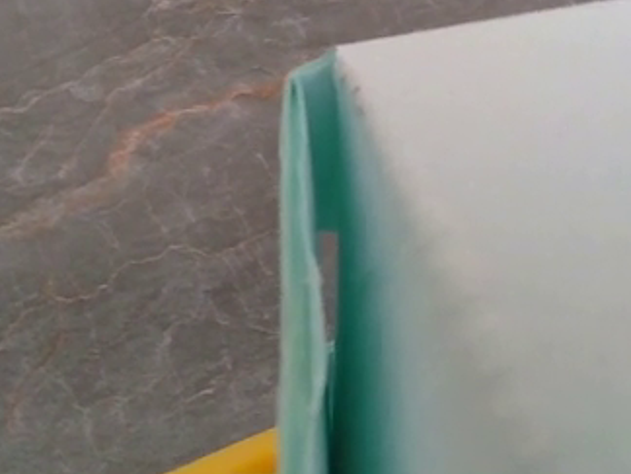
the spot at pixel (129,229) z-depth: 24.5 centimetres
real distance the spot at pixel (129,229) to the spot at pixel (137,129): 3.6 centimetres
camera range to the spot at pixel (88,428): 22.0 centimetres
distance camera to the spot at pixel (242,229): 25.3 centimetres
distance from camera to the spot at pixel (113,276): 23.8 centimetres
